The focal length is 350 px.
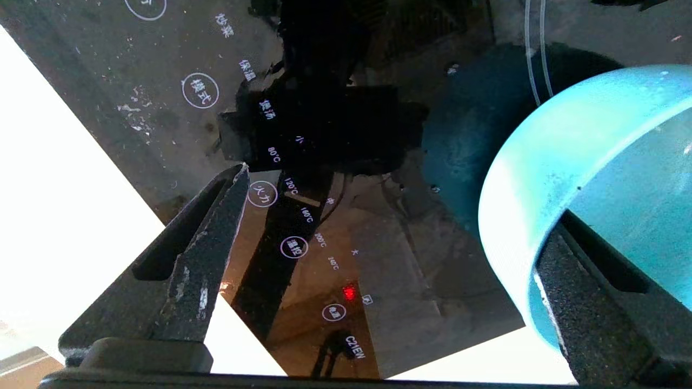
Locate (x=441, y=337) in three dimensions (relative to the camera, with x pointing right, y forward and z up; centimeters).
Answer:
(5.4, 20.2, -8.0)

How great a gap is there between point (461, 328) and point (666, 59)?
0.158m

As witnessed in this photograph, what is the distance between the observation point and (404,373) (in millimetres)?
214

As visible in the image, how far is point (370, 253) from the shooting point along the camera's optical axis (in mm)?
167

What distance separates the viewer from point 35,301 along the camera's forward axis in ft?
0.494

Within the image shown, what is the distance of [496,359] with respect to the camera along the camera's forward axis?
21.7 centimetres

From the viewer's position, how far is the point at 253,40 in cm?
11.9

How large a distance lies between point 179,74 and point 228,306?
0.107 m

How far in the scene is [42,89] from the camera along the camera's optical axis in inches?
4.49

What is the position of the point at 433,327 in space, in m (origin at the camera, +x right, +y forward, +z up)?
(0.048, 0.197, -0.073)

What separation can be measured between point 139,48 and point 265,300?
0.117m

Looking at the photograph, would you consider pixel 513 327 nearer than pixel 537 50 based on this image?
No

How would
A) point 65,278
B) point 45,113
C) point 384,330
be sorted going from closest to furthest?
point 45,113 < point 65,278 < point 384,330

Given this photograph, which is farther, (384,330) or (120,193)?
(384,330)

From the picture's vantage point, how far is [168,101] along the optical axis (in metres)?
0.124

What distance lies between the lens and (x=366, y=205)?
0.508ft

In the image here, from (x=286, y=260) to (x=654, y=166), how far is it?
0.162 meters
